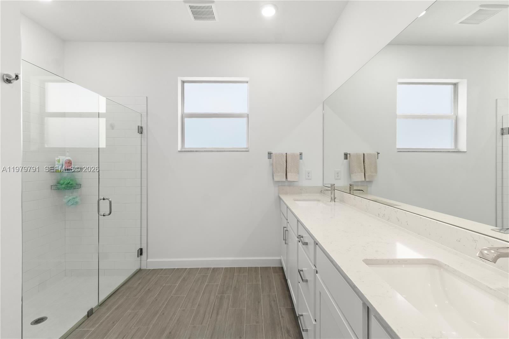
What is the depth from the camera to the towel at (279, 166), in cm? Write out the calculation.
Opposite edges: (279, 152), (279, 181)
Real size across the line of sight ≈ 36.0 cm
Size in pixels = 181 - 152 = 29 px
Focal length ≈ 210 px
Depth = focal length * real size / size in pixels = 210 * 36.0 / 29 = 260.7 cm
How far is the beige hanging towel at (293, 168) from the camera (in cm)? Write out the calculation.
Opposite edges: (293, 152), (292, 181)
Real size across the line of sight ≈ 36.1 cm
Size in pixels = sqrt((293 - 292)^2 + (181 - 152)^2) = 29 px
Depth = focal length * real size / size in pixels = 210 * 36.1 / 29 = 261.4 cm
